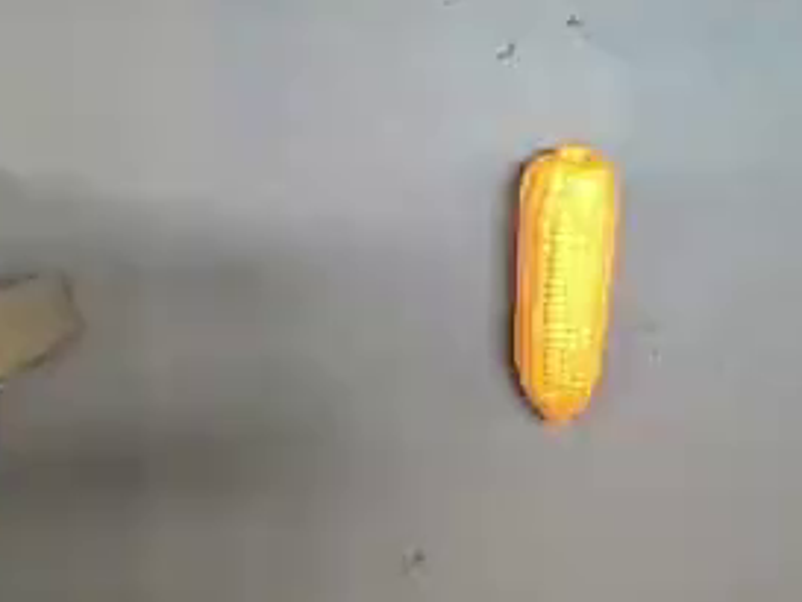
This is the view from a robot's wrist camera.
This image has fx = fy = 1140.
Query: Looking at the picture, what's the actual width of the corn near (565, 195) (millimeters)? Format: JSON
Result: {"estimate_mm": 43}
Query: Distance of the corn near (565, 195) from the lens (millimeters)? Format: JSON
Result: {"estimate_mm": 531}
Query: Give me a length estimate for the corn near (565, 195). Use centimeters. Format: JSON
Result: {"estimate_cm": 13.3}
